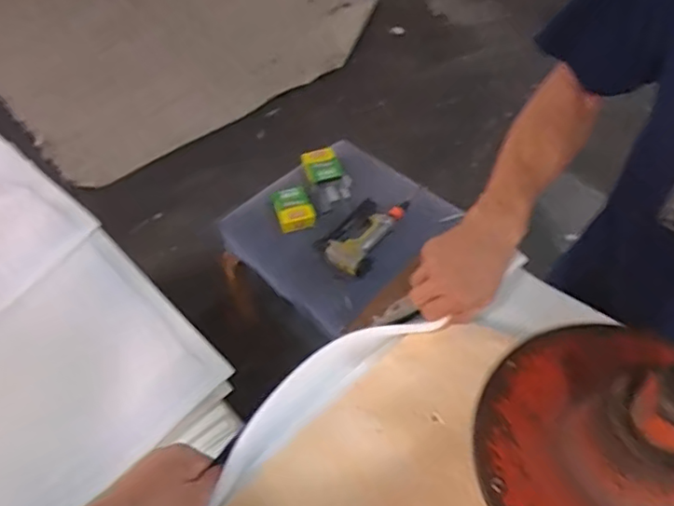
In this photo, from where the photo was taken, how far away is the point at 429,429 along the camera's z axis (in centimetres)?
58.6

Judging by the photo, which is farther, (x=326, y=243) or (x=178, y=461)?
(x=326, y=243)

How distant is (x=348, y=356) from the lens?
2.120 ft

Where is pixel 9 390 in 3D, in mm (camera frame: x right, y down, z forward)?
(-692, 292, 1229)

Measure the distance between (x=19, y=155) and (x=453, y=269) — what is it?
141.9cm

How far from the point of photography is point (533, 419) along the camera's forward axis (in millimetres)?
294

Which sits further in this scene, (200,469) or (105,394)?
(105,394)

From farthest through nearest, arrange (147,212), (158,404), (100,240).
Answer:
(147,212), (100,240), (158,404)

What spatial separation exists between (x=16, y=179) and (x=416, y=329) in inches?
50.57

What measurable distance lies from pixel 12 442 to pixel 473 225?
107.0 cm

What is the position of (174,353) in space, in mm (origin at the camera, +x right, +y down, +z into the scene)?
(-353, 219, 1275)

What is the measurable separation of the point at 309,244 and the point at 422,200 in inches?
11.28

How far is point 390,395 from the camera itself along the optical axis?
614 mm

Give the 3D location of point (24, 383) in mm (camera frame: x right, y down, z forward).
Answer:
(-664, 278, 1238)

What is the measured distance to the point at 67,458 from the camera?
1.178m

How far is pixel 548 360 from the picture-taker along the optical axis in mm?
316

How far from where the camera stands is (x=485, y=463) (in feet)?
0.929

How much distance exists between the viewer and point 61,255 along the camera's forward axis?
4.475ft

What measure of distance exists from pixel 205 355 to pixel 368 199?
1.708 ft

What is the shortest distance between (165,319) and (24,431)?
360 mm

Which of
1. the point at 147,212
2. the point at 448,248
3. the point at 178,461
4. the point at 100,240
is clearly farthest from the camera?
the point at 147,212

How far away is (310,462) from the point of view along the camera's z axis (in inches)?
22.27

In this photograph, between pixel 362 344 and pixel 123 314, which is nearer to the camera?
pixel 362 344
